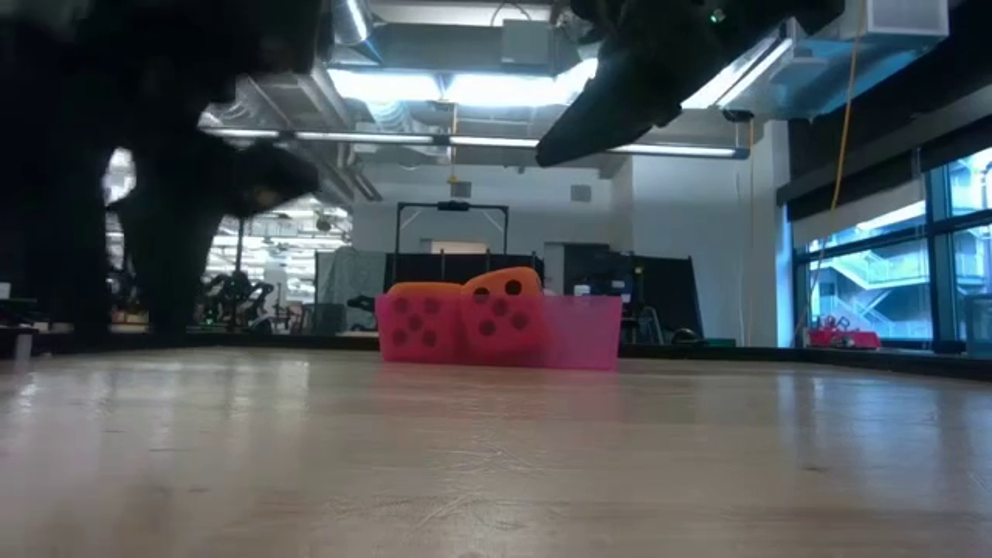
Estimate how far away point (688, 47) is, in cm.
25.8
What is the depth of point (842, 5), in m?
0.322
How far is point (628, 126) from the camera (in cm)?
31.2
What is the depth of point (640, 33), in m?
0.323
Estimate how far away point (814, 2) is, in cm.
33.2
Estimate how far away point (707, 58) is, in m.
0.258
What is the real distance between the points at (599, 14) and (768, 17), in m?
0.108
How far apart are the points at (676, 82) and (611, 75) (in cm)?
3.9
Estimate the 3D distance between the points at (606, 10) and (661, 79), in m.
0.085
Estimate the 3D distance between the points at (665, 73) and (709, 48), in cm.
3.7
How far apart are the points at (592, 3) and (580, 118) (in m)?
0.092
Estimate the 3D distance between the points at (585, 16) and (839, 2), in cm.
16.1
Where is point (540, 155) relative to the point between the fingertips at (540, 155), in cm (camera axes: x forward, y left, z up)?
2.3, -0.2, 0.6
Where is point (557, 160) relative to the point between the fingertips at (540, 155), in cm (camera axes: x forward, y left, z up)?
2.2, -1.5, 0.2
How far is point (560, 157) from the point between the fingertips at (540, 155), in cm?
2.8
